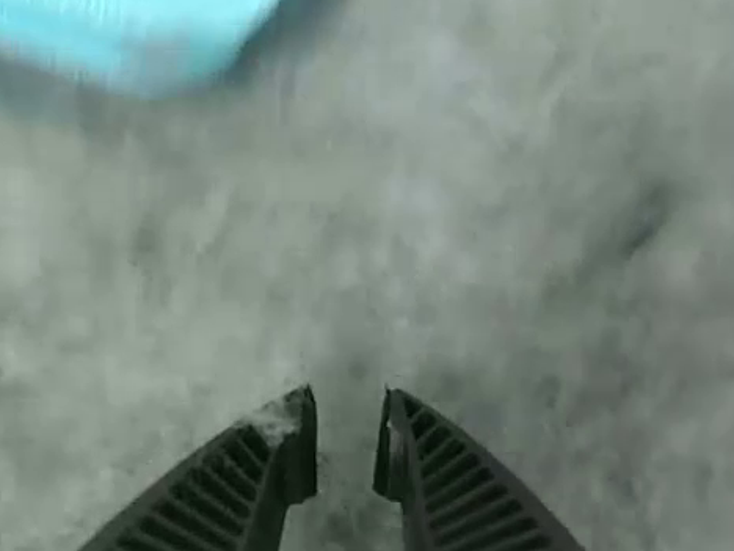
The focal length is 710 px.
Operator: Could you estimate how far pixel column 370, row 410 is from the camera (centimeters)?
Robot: 14.3
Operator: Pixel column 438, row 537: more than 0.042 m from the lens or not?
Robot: yes
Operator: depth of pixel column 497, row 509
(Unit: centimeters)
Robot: 9.5
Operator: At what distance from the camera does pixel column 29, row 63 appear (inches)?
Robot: 5.8
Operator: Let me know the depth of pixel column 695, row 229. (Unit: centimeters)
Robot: 16.3
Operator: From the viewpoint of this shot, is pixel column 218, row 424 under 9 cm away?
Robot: no
